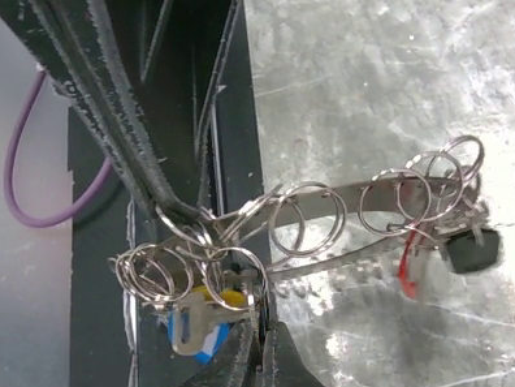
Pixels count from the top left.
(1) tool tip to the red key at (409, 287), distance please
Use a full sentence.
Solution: Measured at the fingertips, my distance to the red key at (409, 287) is 0.161m.
